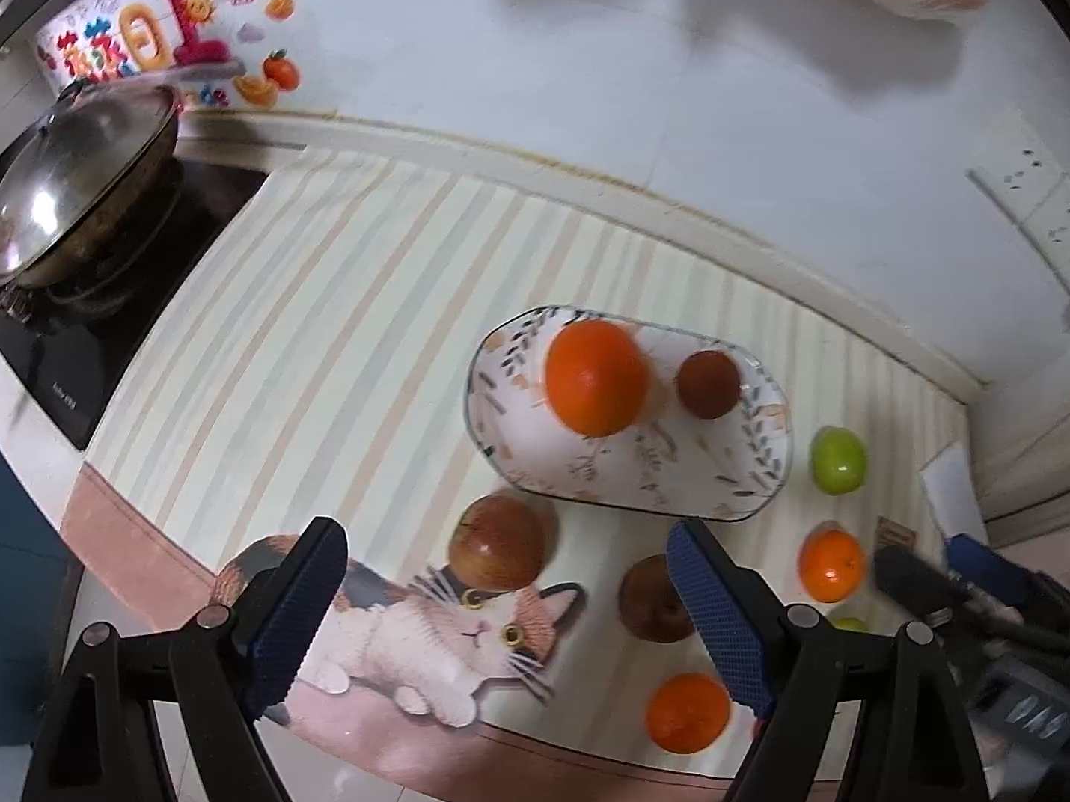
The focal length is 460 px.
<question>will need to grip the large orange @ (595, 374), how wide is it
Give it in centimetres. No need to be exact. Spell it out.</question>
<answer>Seven centimetres</answer>
